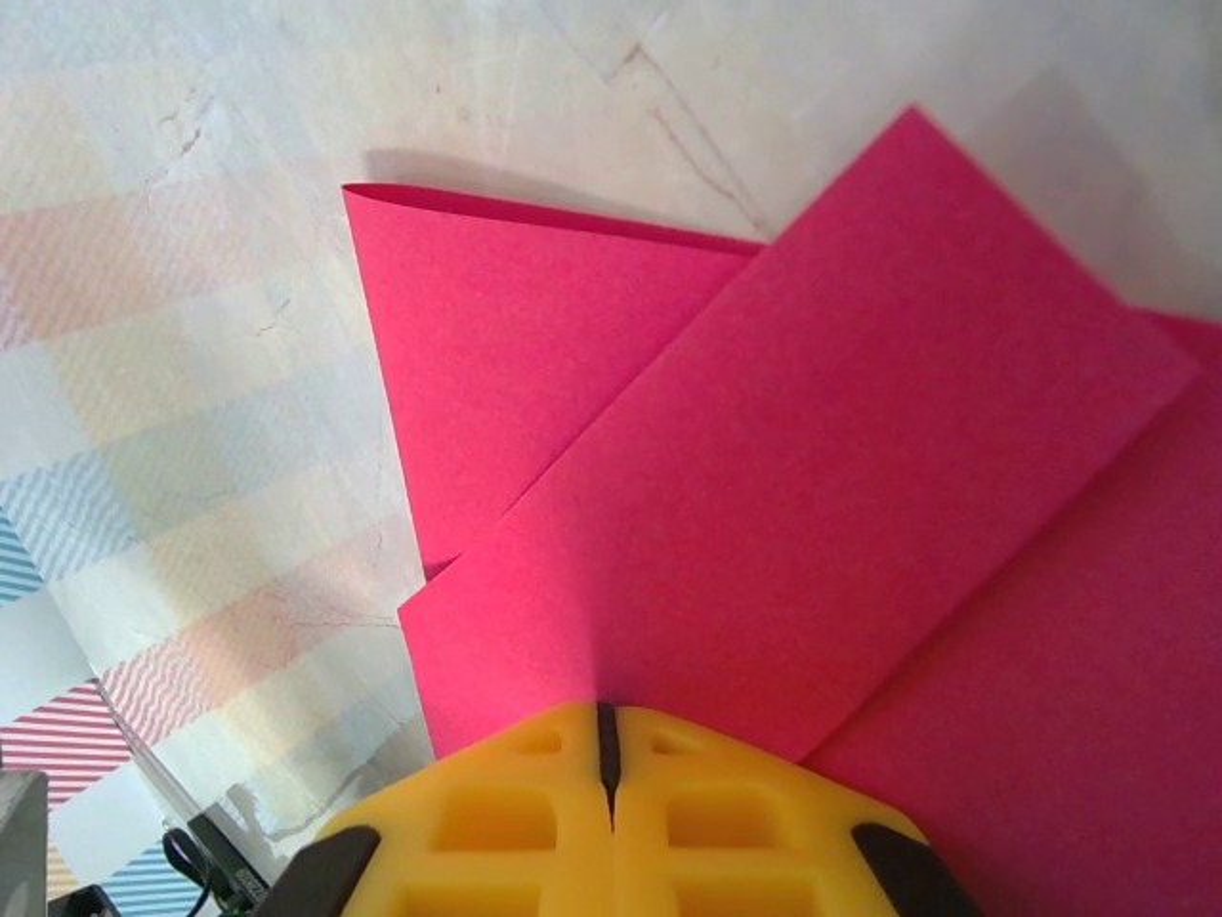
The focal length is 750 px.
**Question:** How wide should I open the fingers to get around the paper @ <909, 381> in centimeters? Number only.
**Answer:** 3.1

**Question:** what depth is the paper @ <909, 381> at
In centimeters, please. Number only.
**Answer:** 4.9

